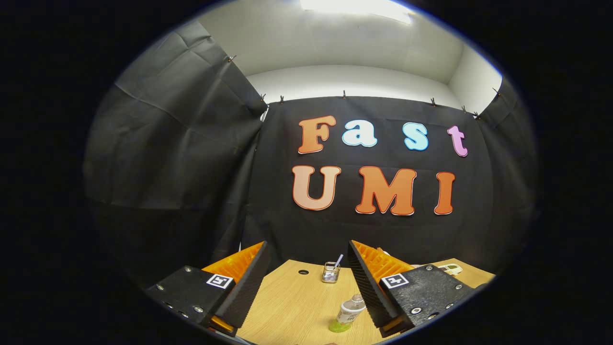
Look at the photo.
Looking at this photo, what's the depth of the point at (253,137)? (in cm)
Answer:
105.2cm.
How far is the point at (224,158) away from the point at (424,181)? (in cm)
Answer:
115.8cm.
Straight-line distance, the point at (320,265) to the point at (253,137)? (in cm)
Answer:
105.8cm.
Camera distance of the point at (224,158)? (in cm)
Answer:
78.0cm.
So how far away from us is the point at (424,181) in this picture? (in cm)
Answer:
74.7cm.
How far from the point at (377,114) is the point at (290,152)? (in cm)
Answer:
68.1cm.
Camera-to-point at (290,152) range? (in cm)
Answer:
101.4cm.
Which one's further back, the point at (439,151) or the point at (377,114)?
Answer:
The point at (377,114).
